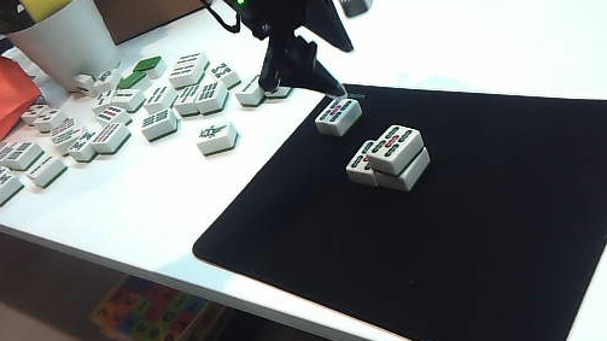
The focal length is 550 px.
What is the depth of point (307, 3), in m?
0.498
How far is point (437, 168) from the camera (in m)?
0.517
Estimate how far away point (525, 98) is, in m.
0.543
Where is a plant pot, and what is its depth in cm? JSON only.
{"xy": [70, 45], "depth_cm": 94.0}
